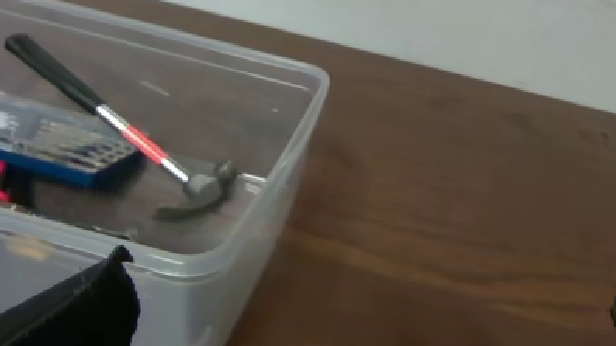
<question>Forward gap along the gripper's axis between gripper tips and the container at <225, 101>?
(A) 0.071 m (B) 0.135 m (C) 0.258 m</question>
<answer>C</answer>
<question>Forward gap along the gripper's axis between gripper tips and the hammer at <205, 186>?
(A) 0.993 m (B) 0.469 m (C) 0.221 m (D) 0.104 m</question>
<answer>C</answer>
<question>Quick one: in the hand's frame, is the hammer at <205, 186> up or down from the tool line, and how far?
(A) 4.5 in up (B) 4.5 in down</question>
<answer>B</answer>
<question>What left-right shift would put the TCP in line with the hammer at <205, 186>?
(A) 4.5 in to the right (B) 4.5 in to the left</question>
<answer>B</answer>
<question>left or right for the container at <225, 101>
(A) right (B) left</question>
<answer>B</answer>
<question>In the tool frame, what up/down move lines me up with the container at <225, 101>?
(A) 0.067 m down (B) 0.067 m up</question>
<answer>A</answer>
